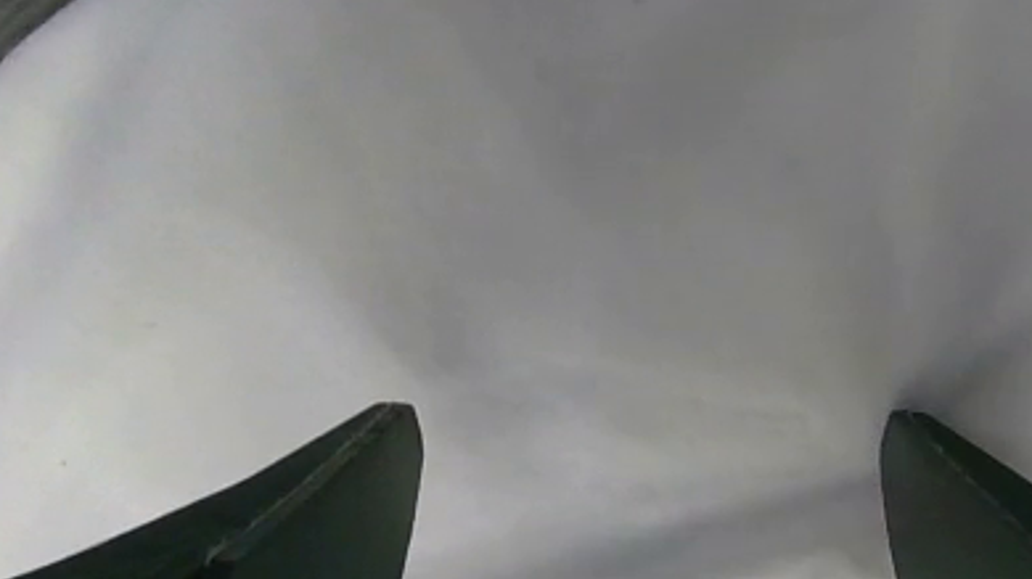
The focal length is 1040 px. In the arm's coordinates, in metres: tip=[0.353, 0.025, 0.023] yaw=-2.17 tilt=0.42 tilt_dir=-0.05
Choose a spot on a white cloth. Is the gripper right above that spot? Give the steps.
White cloth: pixel (739, 64)
Going straight down, the gripper lands at: (660, 392)
Error right in the picture ≈ 0.011 m
Error up in the picture ≈ 0.052 m
Picture right, in the arm's axes = (cos(yaw), sin(yaw)) = (cos(-2.17), sin(-2.17)) = (-0.564, -0.826)
Picture up, in the arm's axes = (-sin(yaw), cos(yaw)) = (0.826, -0.564)
Move = error right · picture right + error up · picture up = 0.011 · (-0.564, -0.826) + 0.052 · (0.826, -0.564) = (0.037, -0.038) m
Target = tip + move = (0.353, 0.025) + (0.037, -0.038) = (0.390, -0.013) m
Length of the move = √(0.037² + (-0.038)²) = 0.053 m
Lined up (within 0.02 m)? 0.053 ≥ 0.02, so no
